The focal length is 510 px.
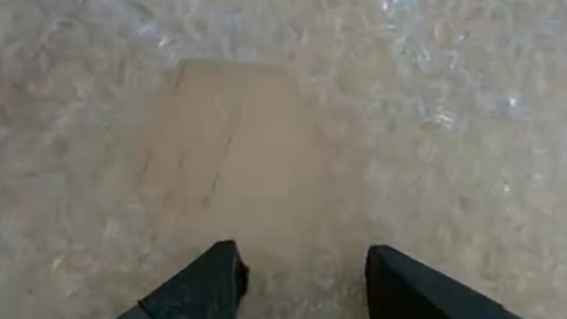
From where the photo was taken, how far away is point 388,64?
133mm

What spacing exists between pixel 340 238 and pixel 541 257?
4.8 cm

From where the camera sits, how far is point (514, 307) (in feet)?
0.389

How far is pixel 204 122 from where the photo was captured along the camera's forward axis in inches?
4.83

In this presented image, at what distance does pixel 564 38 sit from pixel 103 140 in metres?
0.124

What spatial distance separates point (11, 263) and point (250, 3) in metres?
0.087

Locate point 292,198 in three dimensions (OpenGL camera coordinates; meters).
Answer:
(0.002, -0.009, -0.121)

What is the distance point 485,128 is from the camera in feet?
0.431

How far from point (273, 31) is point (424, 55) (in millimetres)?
40

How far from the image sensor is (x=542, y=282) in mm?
121

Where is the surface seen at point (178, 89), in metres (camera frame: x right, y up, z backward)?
(-0.026, 0.017, -0.124)

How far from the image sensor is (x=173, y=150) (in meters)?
0.120

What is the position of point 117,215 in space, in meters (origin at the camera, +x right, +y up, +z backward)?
(-0.039, -0.013, -0.114)

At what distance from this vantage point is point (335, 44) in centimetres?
13.3

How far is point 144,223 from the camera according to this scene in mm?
114

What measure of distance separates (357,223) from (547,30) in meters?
0.076

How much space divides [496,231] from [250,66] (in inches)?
2.83

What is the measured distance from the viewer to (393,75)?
133 millimetres
